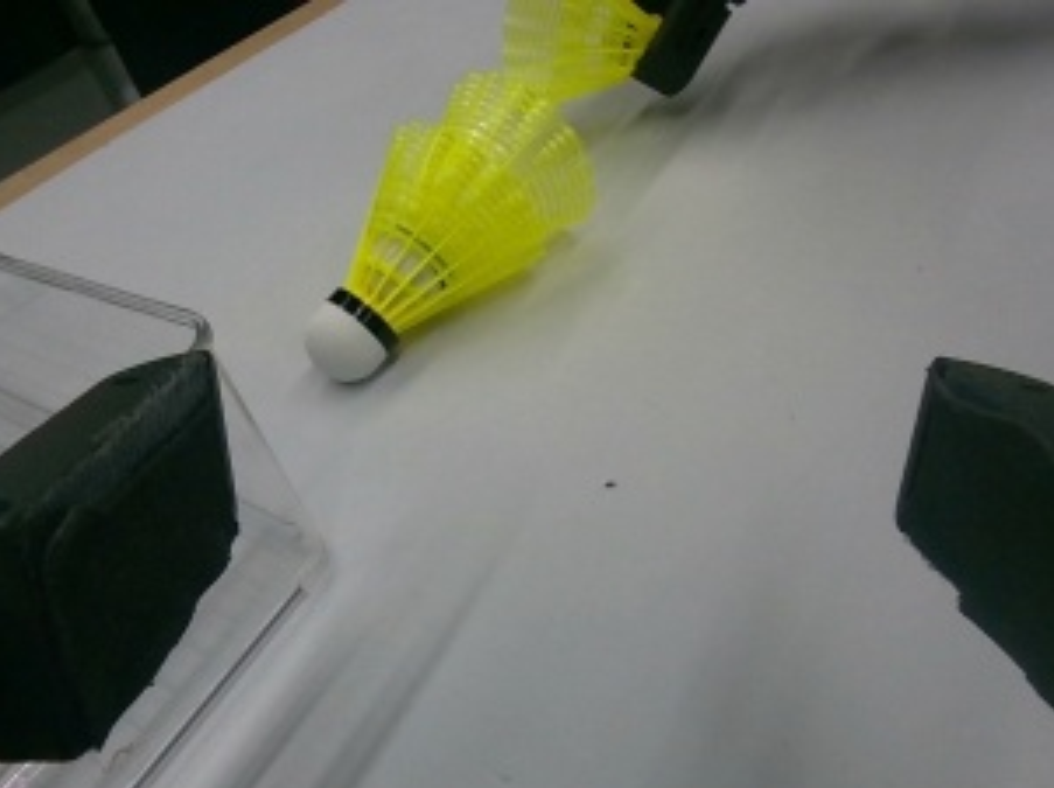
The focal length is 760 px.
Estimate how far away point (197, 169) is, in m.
0.400
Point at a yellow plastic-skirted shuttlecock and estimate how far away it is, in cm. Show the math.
Position in the image: (576, 43)
Edge pixels: (505, 50), (642, 50)
Size in the image = 642 - 505 = 137 px
Actual size ≈ 5.6 cm
Depth = focal length · actual size / size in the image = 760 · 5.6 / 137 = 31.1 cm
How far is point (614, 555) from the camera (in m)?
0.188
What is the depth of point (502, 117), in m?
0.252
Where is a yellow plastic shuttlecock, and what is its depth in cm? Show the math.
Position in the image: (488, 176)
Edge pixels: (319, 308), (561, 123)
Size in the image = √((561 - 319)² + (308 - 123)²) = 305 px
Actual size ≈ 10.3 cm
Depth = focal length · actual size / size in the image = 760 · 10.3 / 305 = 25.7 cm
